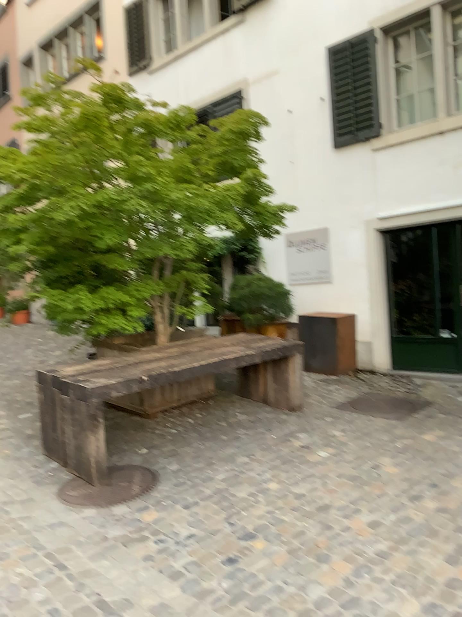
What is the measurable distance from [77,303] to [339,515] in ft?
9.09

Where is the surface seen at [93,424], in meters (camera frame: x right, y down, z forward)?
(-1.02, 0.87, 3.81)

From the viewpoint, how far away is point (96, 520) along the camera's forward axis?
3230mm

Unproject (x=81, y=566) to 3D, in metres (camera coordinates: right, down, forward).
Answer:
(-0.80, 1.38, 2.72)

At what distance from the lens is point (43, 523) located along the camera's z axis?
322 cm

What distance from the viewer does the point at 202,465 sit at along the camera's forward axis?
4.02 m

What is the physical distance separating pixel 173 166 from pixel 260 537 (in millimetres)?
3111

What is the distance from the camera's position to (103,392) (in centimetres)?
387

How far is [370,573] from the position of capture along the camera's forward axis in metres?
2.56

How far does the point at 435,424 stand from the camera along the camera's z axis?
15.7ft

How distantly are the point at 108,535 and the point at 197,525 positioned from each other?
1.74ft

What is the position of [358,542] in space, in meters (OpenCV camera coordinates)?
(0.70, 1.31, 2.85)

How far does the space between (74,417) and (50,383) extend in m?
0.44

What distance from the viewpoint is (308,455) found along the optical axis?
13.6ft

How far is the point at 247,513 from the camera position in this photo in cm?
324

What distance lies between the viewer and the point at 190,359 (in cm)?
462

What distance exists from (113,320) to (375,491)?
2701 mm
